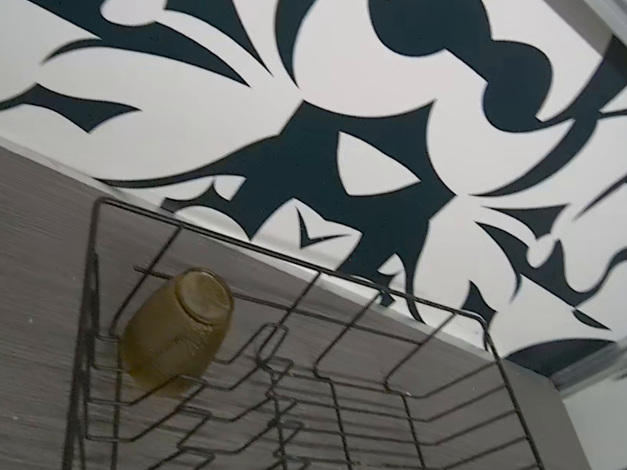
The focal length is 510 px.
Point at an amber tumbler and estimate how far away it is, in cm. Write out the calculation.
Location: (176, 328)
Edges: (133, 382), (224, 280)
Span in pixels = √((224 - 133)² + (382 - 280)²) = 137 px
True span ≈ 10.1 cm
Distance = focal length × true span / span in pixels = 510 × 10.1 / 137 = 37.6 cm
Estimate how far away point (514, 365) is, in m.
0.870
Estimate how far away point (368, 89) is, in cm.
51.3
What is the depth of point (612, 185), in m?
0.625
